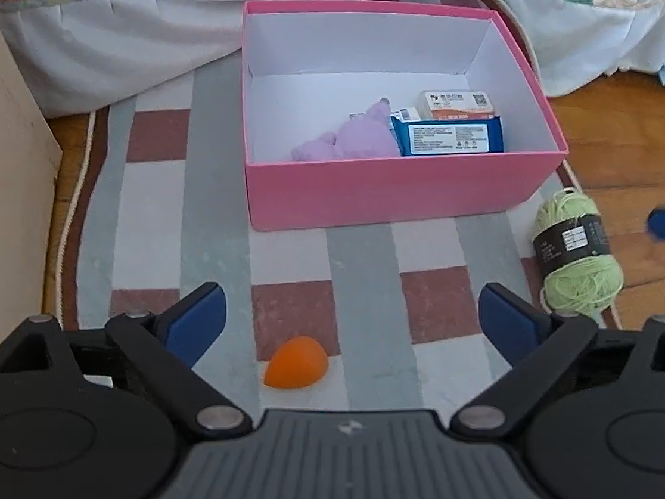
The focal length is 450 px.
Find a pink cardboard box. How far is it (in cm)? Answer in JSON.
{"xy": [392, 190], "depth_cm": 37.4}
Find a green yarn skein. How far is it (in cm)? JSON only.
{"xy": [577, 259], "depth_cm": 36.4}
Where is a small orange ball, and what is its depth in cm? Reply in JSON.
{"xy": [297, 372], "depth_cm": 31.7}
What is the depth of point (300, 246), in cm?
40.5
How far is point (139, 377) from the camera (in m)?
0.071
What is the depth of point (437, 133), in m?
0.439
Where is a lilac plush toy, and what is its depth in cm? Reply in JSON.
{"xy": [350, 139], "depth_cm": 41.8}
